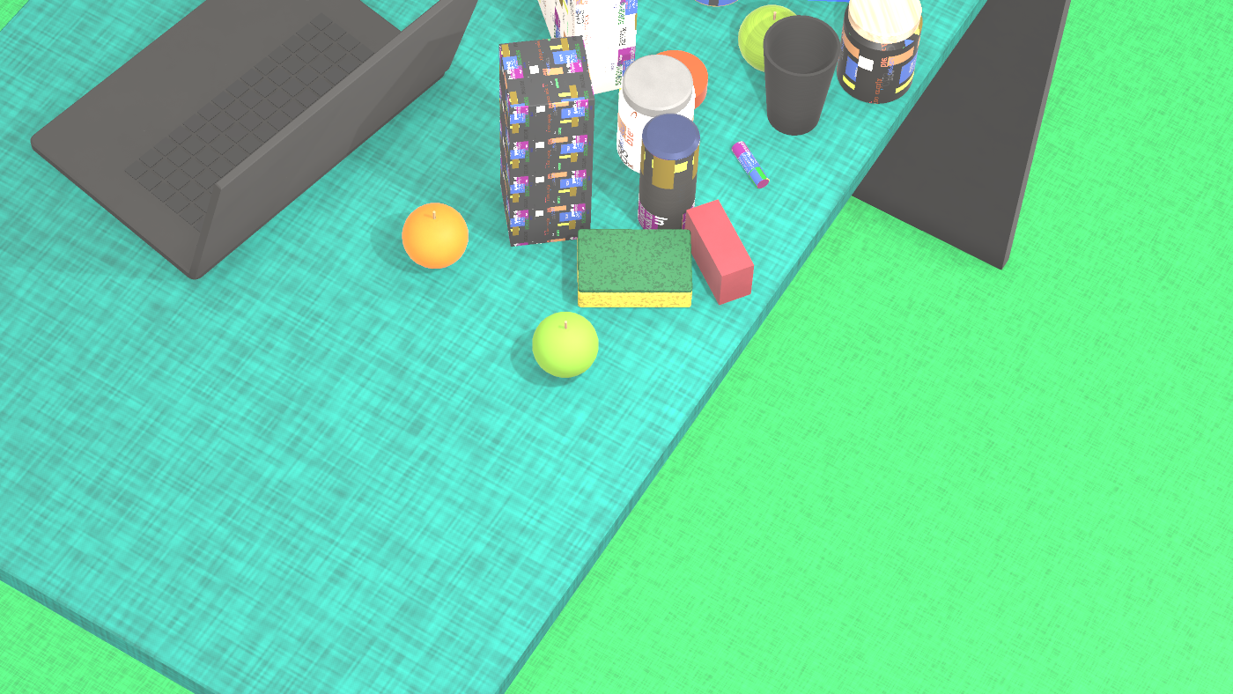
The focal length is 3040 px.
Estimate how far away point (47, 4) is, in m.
3.003
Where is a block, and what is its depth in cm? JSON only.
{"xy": [719, 252], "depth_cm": 280.6}
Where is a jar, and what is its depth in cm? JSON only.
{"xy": [879, 48], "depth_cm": 288.6}
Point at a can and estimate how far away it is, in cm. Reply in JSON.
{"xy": [668, 171], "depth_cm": 277.5}
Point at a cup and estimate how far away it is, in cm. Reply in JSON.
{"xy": [798, 71], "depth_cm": 293.9}
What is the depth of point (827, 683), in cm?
352.1
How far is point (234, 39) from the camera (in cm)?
297.1
